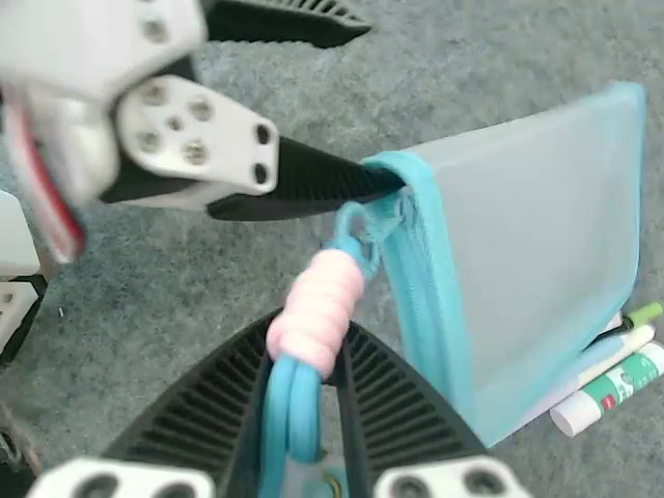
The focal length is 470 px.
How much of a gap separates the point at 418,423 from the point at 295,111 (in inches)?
9.44

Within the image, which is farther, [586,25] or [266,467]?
[586,25]

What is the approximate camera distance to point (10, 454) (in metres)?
0.24

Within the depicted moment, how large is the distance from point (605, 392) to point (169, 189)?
0.30 metres

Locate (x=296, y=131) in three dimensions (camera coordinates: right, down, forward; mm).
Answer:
(-28, -74, 292)

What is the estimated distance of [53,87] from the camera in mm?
89

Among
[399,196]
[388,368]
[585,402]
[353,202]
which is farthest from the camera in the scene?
[585,402]

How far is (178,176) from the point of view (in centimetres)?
10.9

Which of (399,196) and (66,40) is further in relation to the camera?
(399,196)

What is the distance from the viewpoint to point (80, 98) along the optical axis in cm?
9.0

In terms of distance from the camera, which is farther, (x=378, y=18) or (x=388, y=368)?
(x=378, y=18)

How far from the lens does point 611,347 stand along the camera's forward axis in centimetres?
30.5

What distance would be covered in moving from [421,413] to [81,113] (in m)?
0.09

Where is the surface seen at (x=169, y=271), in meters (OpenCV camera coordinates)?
(-0.098, 0.013, 0.268)

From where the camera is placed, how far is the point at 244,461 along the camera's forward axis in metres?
0.09

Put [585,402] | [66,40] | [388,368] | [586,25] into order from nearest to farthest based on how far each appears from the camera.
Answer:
[66,40]
[388,368]
[585,402]
[586,25]

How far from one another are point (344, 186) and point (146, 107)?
0.243 feet

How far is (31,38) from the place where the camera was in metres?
0.09

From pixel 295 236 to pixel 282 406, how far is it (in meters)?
0.18

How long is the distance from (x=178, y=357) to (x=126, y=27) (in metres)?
0.21

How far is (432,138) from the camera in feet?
1.01

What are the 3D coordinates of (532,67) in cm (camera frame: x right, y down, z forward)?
(13.4, -12.8, 33.0)

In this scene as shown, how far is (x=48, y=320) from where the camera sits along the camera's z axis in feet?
0.83
